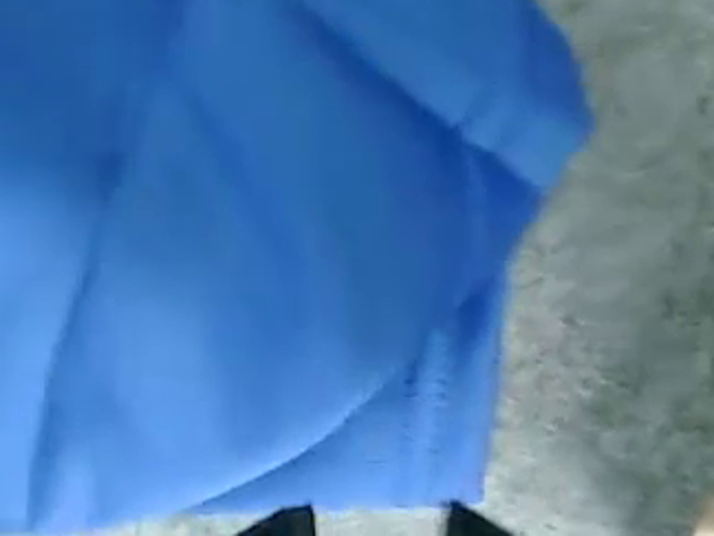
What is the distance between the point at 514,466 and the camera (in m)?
0.197

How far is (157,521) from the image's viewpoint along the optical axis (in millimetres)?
193

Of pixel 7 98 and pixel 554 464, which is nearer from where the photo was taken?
pixel 7 98

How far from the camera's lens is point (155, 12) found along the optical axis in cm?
16.4

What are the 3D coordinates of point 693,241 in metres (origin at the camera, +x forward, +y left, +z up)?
(0.184, -0.062, 0.005)

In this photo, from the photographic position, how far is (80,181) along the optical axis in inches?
6.37

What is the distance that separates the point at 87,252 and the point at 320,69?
4.7 centimetres

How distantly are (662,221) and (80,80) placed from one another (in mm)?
104

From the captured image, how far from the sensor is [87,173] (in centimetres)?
16.3

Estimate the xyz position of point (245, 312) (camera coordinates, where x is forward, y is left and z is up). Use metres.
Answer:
(0.160, 0.018, -0.007)

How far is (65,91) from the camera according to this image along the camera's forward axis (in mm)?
165

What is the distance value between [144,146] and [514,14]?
0.062 metres

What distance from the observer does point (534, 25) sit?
162mm

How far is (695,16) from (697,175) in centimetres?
2.7

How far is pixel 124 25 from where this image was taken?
0.165 meters

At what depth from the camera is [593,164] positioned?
17.8cm

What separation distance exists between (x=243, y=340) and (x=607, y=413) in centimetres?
7.8

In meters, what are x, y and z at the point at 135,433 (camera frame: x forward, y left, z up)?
(0.166, 0.037, -0.028)

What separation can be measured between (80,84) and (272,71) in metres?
0.033
